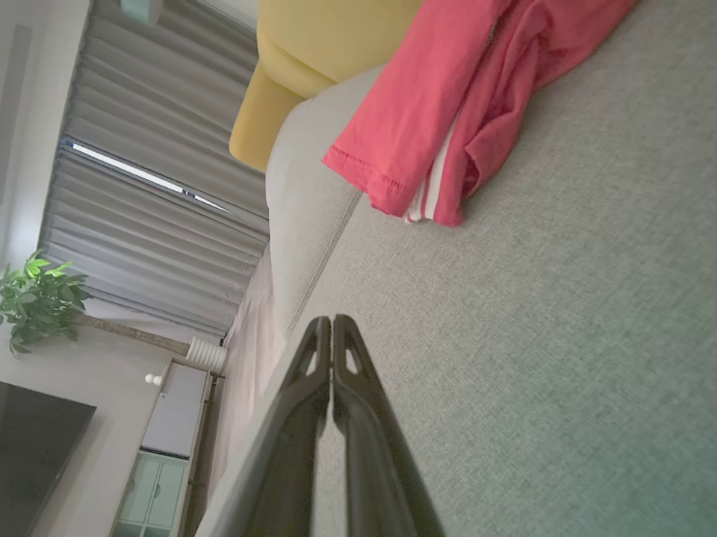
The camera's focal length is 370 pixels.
Operator: camera distance: the point at (x=127, y=39) less than the point at (x=597, y=289)?
Robot: no
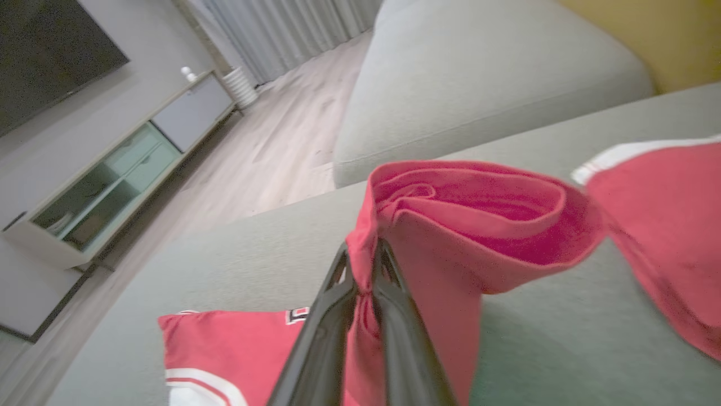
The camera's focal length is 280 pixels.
Operator: camera distance: the point at (x=592, y=63) less than the point at (x=194, y=97)?
Robot: yes
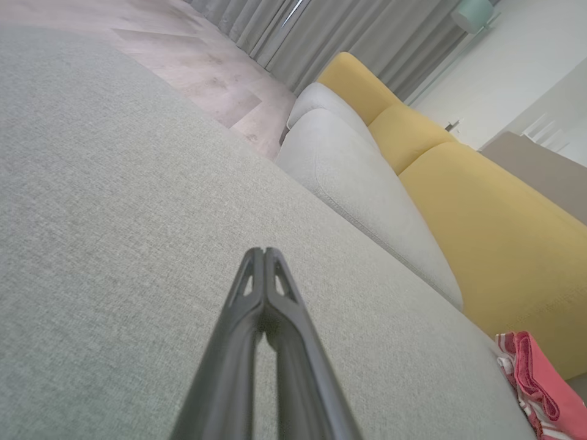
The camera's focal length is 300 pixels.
Operator: camera distance: the point at (x=217, y=361) less than the point at (x=103, y=203)?
Robot: yes
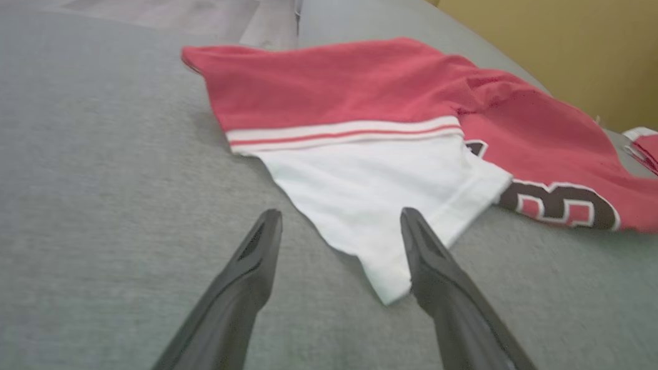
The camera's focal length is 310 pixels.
Operator: camera distance: the point at (x=57, y=24) less than the point at (x=334, y=154)?
Robot: no
